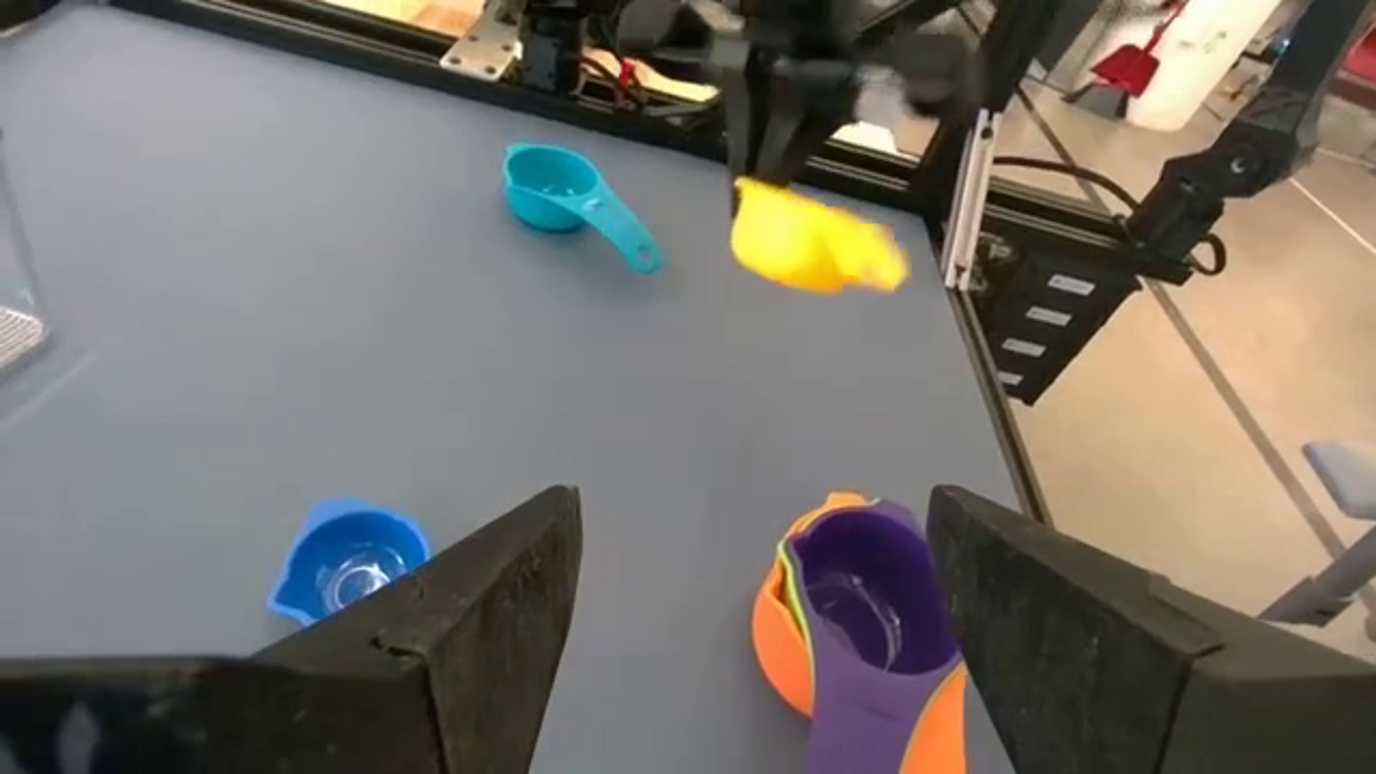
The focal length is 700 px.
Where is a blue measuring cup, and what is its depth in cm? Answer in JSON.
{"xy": [562, 196], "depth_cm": 46.2}
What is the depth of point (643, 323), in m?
0.45
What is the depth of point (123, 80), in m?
0.48
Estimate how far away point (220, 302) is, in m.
0.37
